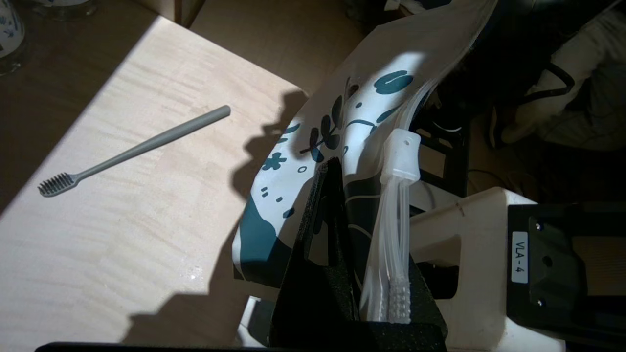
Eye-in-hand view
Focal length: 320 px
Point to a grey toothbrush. (136, 149)
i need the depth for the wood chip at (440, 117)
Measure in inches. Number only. not visible
